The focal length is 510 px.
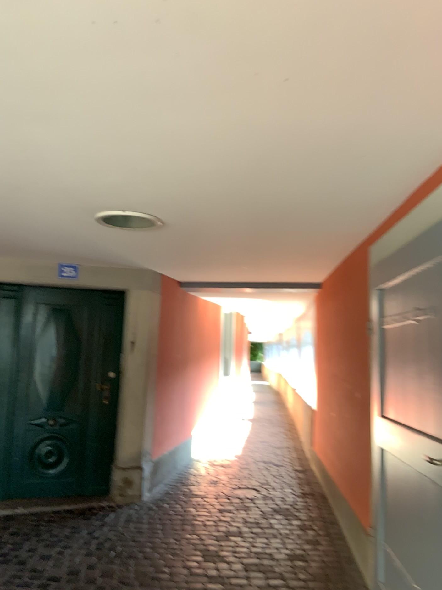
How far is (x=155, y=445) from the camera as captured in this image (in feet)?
16.4

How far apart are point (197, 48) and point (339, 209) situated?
149 cm

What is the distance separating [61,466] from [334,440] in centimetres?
237

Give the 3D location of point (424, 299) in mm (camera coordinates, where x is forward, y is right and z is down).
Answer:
(2074, 835, 16)

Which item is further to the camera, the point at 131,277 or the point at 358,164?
the point at 131,277

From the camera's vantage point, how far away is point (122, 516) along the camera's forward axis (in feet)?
13.1

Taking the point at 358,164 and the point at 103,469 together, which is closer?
the point at 358,164

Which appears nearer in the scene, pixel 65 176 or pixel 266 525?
pixel 65 176

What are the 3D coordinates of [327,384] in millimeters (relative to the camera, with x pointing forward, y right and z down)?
(4252, 898, 748)

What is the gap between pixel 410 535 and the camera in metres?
2.22

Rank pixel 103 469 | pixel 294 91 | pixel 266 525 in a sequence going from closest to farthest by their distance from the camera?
pixel 294 91 < pixel 266 525 < pixel 103 469

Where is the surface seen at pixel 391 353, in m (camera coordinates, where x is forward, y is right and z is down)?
(2.62, 0.88, 0.30)

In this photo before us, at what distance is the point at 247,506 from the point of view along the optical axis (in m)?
4.19

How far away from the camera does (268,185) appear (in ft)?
7.47

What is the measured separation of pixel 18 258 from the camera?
418 centimetres

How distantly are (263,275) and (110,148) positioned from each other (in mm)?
2929

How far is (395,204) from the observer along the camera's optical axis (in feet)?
8.04

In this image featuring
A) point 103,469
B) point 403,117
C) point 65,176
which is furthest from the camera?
point 103,469

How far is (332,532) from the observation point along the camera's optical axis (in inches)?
147

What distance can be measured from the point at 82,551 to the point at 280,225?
2.48 m

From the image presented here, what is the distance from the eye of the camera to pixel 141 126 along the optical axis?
1.73 m

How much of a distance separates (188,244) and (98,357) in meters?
1.69

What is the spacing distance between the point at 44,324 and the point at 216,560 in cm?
248
